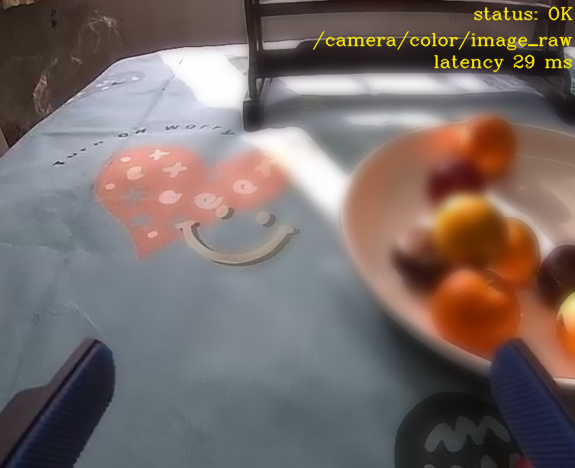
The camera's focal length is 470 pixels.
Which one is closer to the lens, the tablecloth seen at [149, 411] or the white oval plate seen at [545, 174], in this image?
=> The tablecloth.
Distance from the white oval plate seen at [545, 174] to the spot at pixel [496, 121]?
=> 6.4 centimeters.
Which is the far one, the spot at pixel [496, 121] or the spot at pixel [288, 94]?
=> The spot at pixel [288, 94].
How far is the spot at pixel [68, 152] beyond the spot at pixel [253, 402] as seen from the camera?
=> 19.3 centimeters.
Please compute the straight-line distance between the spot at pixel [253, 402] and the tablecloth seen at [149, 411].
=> 5.1 centimeters.
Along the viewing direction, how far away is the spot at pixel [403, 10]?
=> 44.1 centimeters.
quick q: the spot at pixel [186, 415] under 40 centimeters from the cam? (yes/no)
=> Yes.
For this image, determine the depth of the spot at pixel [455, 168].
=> 29.1 centimeters.
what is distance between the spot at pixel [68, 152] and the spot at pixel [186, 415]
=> 30.3 centimeters.
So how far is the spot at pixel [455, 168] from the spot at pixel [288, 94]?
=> 27.1 centimeters.
